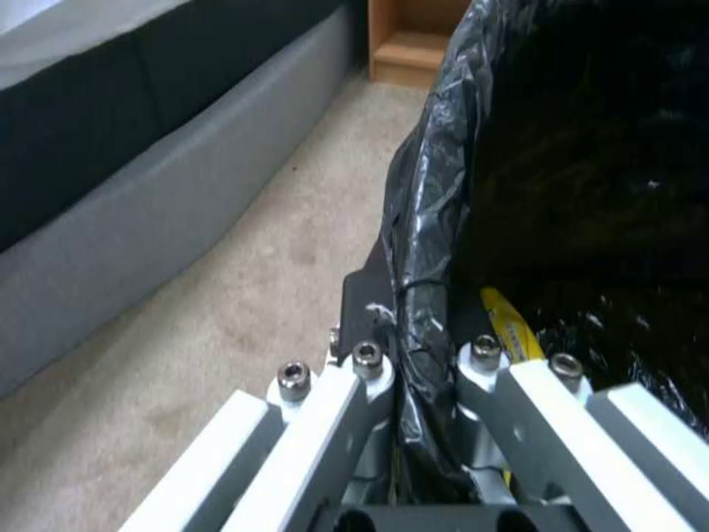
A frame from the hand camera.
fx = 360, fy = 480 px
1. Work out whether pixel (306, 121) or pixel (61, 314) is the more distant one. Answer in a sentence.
When pixel (306, 121) and pixel (61, 314) are compared by camera distance, the farther is pixel (306, 121).
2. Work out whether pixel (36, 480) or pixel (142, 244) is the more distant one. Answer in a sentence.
When pixel (36, 480) and pixel (142, 244) are compared by camera distance, the farther is pixel (142, 244).
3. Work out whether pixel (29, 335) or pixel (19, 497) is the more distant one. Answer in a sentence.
When pixel (29, 335) and pixel (19, 497) are compared by camera distance, the farther is pixel (29, 335).
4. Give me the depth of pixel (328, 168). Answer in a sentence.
The camera is separated from pixel (328, 168) by 837 millimetres.
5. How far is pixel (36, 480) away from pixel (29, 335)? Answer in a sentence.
A string stretched from pixel (36, 480) to pixel (29, 335) would measure 148 millimetres.
